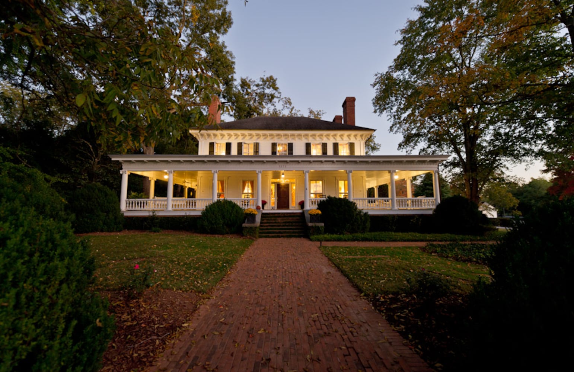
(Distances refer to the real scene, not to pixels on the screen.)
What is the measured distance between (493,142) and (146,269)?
24.7m

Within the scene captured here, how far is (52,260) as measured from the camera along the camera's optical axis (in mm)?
1838

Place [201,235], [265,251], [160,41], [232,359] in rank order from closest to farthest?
[232,359]
[160,41]
[265,251]
[201,235]

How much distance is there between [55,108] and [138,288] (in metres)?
23.2

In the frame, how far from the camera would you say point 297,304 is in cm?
434

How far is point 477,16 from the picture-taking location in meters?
8.34

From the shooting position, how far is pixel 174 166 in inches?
638

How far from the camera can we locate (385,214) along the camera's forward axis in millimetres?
15641

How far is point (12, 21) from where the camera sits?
10.0 ft

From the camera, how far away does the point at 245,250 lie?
9.27 m

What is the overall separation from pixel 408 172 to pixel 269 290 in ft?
57.6

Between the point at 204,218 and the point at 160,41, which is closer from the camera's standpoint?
the point at 160,41

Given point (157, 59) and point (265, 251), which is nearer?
point (157, 59)

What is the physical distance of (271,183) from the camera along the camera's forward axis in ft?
66.7

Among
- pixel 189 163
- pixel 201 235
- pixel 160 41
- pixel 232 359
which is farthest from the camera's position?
pixel 189 163

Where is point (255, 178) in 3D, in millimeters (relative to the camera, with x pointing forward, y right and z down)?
(20156, -2737, -632)

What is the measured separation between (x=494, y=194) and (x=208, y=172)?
27.1m

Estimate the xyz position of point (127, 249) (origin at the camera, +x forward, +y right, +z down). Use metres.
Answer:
(8.19, -5.64, 2.23)

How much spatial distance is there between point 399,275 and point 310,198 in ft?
40.5

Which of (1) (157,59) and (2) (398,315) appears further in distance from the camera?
(2) (398,315)

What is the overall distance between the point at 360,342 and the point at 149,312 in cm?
328

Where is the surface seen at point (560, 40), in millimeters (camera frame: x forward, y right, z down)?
(10242, 12107, -6428)

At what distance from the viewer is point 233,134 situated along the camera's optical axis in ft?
64.5
